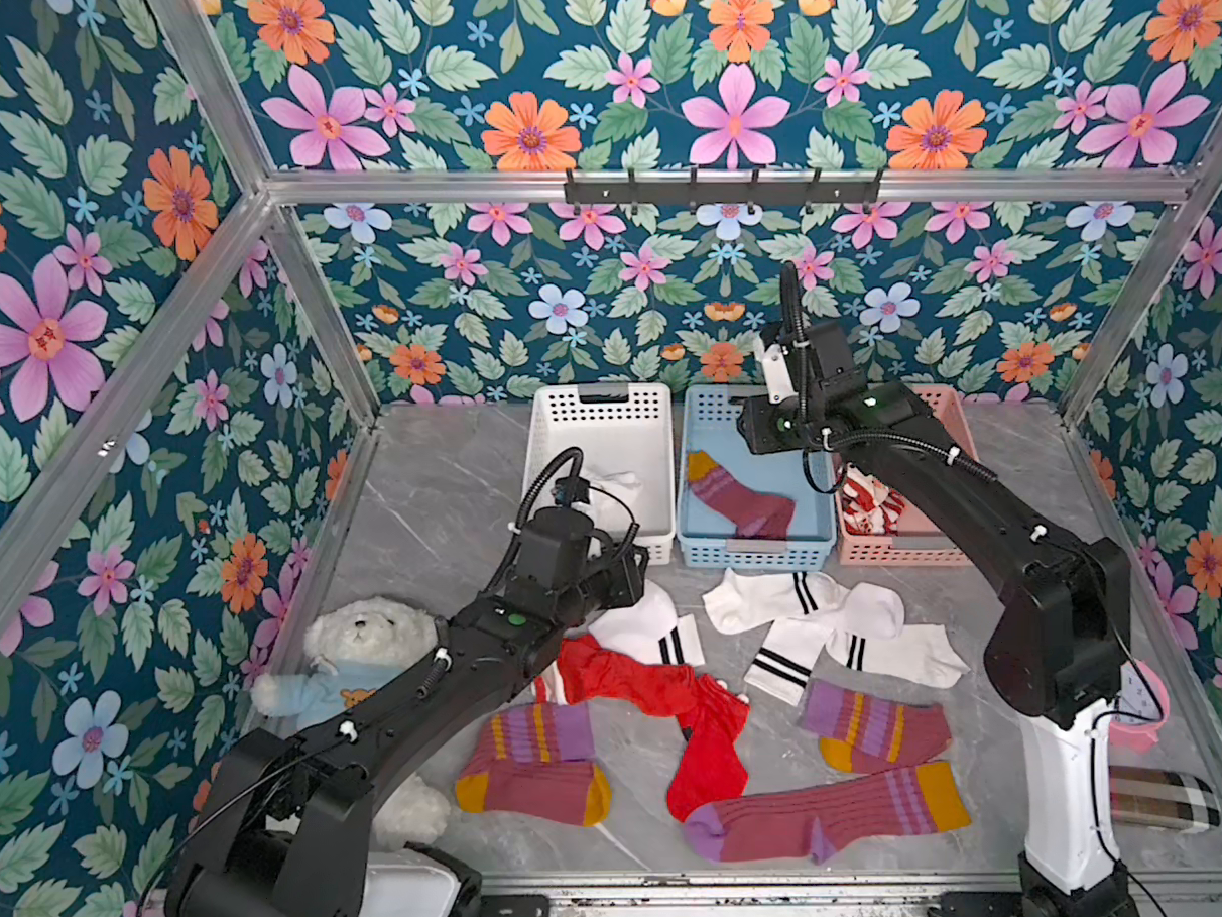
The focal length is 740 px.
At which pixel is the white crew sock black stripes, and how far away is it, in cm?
(781, 667), 93.6 cm
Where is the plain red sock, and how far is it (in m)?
(711, 769), 0.855 m
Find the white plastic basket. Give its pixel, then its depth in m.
(617, 442), 1.174 m
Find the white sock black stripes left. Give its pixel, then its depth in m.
(650, 631), 0.969 m
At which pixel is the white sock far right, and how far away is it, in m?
(873, 637), 0.961 m
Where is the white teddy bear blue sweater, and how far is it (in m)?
(351, 644), 0.850 m
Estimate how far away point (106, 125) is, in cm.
72.2
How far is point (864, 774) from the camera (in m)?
0.857
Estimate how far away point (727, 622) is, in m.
0.981
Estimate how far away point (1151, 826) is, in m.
0.807
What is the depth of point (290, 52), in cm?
83.5
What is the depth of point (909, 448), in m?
0.636
